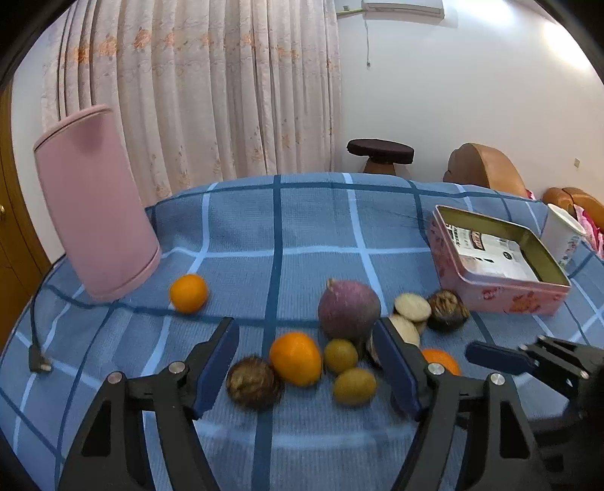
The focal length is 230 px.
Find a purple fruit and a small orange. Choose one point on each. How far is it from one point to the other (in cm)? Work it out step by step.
Purple fruit: at (349, 306), depth: about 15.9 cm
Small orange: at (294, 355), depth: about 14.4 cm
Gap in the image plane: about 4.9 cm
Depth gap = 15.9 - 14.4 = 1.5 cm
Straight-line distance = sqrt(gap in the image plane^2 + depth gap^2) = sqrt(4.9^2 + 1.5^2) = 5.1 cm
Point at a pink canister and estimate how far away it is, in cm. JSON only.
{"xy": [108, 237], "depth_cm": 19.3}
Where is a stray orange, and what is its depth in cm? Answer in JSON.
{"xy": [433, 355], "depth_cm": 13.0}
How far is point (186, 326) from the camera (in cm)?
19.4
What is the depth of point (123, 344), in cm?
17.0
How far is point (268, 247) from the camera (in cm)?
29.1
